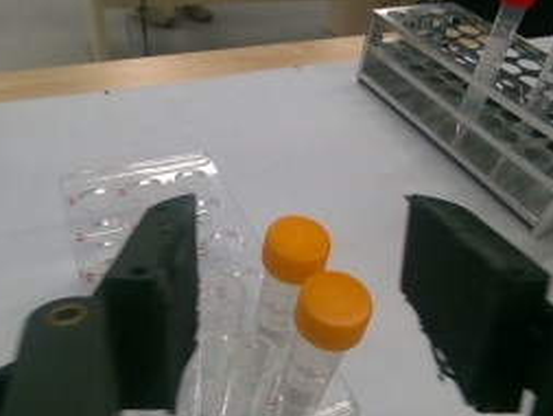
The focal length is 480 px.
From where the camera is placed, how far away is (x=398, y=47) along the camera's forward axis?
1.463 feet

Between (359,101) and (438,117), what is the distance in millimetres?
82

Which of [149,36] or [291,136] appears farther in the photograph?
[149,36]

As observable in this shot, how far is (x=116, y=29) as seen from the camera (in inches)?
69.73

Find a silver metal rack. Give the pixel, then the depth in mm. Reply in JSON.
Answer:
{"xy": [545, 169], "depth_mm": 334}

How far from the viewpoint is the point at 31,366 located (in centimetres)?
5.9

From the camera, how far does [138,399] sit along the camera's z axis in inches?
3.13

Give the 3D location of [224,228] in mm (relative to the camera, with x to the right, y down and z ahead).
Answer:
(-25, 10, 223)

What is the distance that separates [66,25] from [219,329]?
7.833ft

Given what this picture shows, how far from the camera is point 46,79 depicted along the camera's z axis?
18.75 inches

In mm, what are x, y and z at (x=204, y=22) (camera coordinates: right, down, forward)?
(-353, -896, 2321)

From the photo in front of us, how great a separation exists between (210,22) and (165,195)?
229.4cm

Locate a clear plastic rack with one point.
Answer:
(151, 198)

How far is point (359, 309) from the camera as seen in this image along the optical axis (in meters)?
0.130

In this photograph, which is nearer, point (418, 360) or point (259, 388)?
point (259, 388)

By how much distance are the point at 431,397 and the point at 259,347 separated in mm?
123

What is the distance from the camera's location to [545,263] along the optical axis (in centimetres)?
33.1

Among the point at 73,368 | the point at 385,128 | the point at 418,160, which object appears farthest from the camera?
the point at 385,128

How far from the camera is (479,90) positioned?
0.374 m
